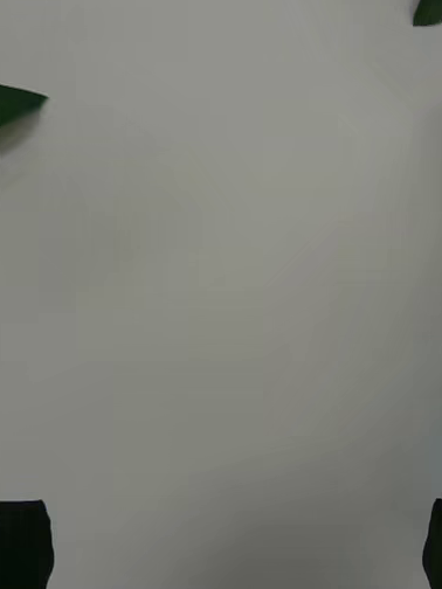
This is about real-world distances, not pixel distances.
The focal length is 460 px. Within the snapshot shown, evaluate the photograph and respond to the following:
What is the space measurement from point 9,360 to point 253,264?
0.158 meters

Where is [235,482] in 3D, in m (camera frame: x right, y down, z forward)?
(0.009, 0.114, 0.280)

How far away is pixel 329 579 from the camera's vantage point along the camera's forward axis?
0.944ft

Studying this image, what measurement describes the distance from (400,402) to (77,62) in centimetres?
32.1

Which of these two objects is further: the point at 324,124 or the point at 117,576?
the point at 324,124

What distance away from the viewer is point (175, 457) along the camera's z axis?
0.889 feet

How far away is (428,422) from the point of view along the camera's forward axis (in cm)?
33.3

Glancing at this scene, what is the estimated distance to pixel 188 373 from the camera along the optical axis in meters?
0.282

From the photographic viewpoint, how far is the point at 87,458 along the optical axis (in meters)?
0.256

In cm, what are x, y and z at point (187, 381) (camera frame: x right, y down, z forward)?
(-2.0, 5.3, 28.1)

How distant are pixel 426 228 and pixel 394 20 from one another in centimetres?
19.8

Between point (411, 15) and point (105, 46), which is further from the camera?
point (411, 15)

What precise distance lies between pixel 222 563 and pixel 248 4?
1.287 ft

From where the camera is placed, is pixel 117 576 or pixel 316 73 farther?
pixel 316 73

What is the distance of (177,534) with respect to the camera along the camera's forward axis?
10.37 inches

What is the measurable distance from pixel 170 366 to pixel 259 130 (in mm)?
181

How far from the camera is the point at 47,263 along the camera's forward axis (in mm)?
267

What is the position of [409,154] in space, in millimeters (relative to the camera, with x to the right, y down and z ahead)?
(159, -118, 376)

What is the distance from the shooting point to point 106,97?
0.975 ft

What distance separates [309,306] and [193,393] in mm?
101

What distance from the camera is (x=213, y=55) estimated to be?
1.082ft
